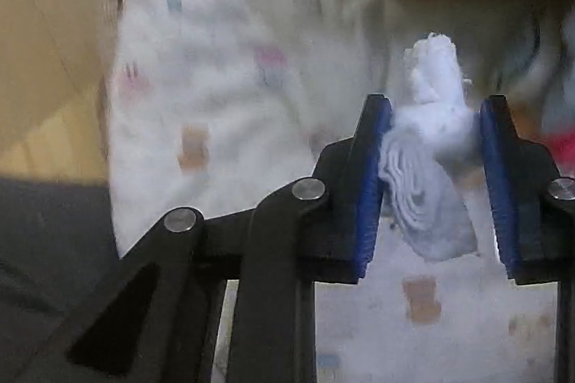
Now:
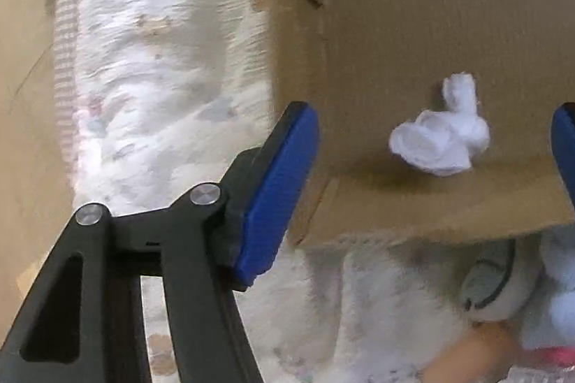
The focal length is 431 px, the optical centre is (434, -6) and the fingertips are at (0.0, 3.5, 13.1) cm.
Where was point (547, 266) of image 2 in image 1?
[567, 45]
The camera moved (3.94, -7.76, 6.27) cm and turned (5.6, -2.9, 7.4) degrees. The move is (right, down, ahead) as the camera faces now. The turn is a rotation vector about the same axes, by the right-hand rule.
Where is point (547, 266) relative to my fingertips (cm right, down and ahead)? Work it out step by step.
In image 1: (567, 45)
Lens distortion: too large to triangulate
Depth ~ 15.2 cm
Right of the camera ~ 4.8 cm
Down from the camera ~ 11.6 cm
From the fingertips = (right, down, depth) - fingertips = (4.8, 11.6, 15.2) - (0.0, 3.5, 13.1) = (4.8, 8.1, 2.1) cm
Between the fingers? no
